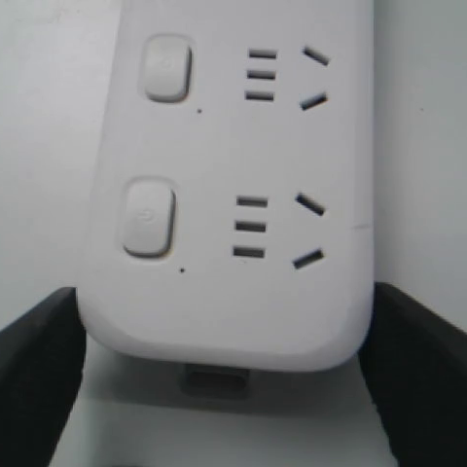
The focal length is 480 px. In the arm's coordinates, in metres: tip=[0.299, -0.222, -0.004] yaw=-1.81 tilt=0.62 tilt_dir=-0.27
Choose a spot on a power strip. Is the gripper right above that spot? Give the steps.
Power strip: pixel (228, 248)
Where the gripper would land: (225, 339)
Gap right in the image ≈ 0.000 m
Gap up in the image ≈ 0.020 m
Image right, in the arm's axes = (cos(yaw), sin(yaw)) = (cos(-1.81), sin(-1.81)) = (-0.237, -0.972)
Image up, in the arm's axes = (-sin(yaw), cos(yaw)) = (0.972, -0.237)
Move = gap right × image right + gap up × image up = 0.000 × (-0.237, -0.972) + 0.020 × (0.972, -0.237) = (0.019, -0.005) m
Goal = tip + move = (0.299, -0.222) + (0.019, -0.005) = (0.318, -0.227) m
Length of the move = √(0.019² + (-0.005)²) = 0.01965 m
Lined up (within 0.02 m)? 0.01965 < 0.02, so yes
